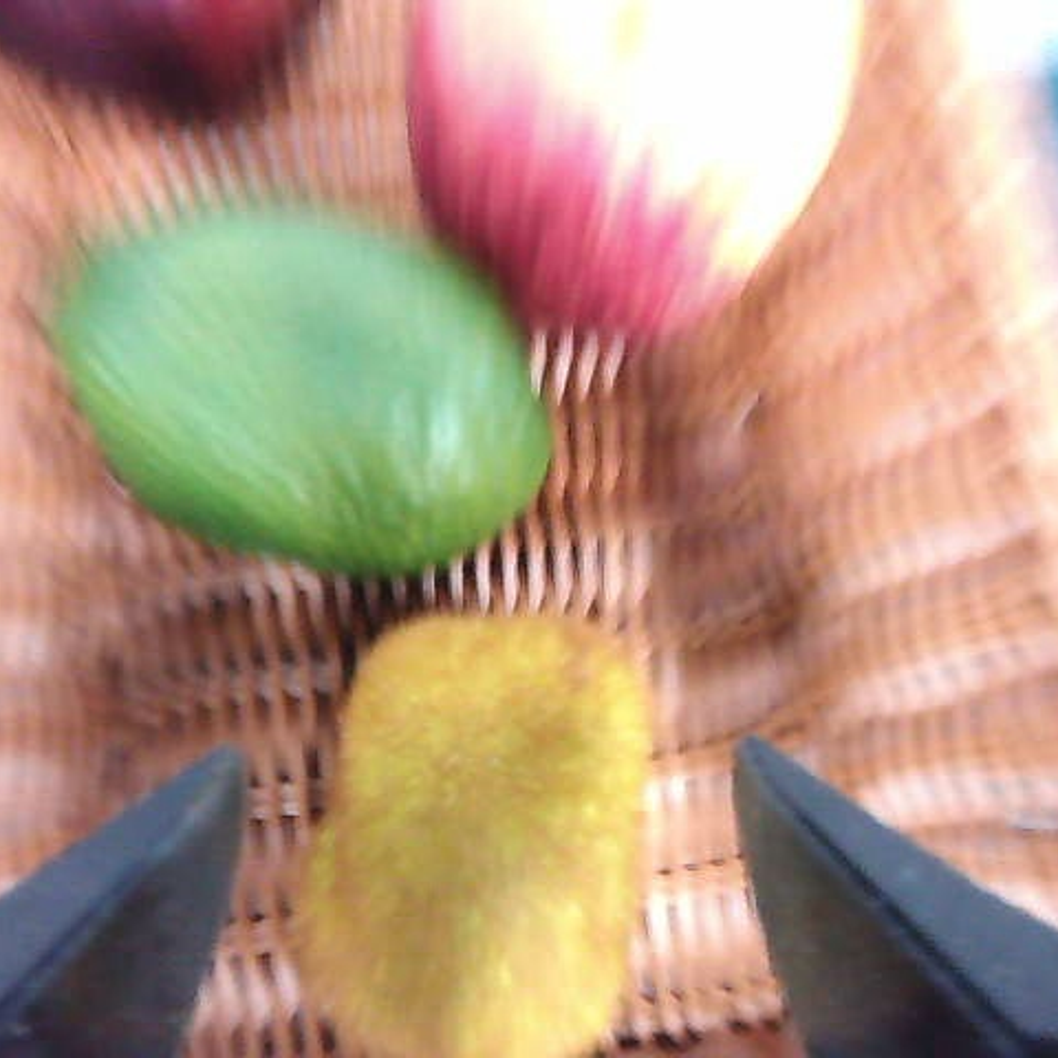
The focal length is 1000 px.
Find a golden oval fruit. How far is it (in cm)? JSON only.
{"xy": [472, 838], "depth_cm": 14.0}
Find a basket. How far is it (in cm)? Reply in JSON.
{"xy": [918, 620], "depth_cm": 17.2}
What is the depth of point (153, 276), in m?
0.155
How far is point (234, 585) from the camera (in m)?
0.193
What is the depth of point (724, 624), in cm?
19.9
